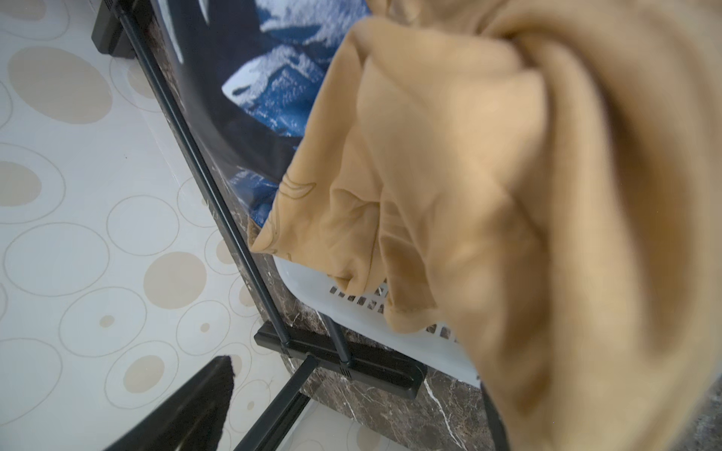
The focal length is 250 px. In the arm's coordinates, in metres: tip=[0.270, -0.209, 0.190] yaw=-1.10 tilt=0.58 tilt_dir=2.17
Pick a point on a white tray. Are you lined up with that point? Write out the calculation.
White tray: at (432, 346)
Spot straight below the gripper: (394, 311)
Gap right in the image ≈ 0.012 m
Gap up in the image ≈ -0.071 m
Image right, in the arm's axes = (cos(yaw), sin(yaw)) = (cos(-1.10), sin(-1.10)) = (0.454, -0.891)
Image up, in the arm's axes = (-sin(yaw), cos(yaw)) = (0.891, 0.454)
Move = gap right × image right + gap up × image up = 0.012 × (0.454, -0.891) + (-0.071) × (0.891, 0.454) = (-0.058, -0.043) m
Goal = tip + move = (0.270, -0.209) + (-0.058, -0.043) = (0.212, -0.252) m
Length of the move = √((-0.058)² + (-0.043)²) = 0.072 m
Lined up (within 0.02 m)? 0.072 ≥ 0.02, so no
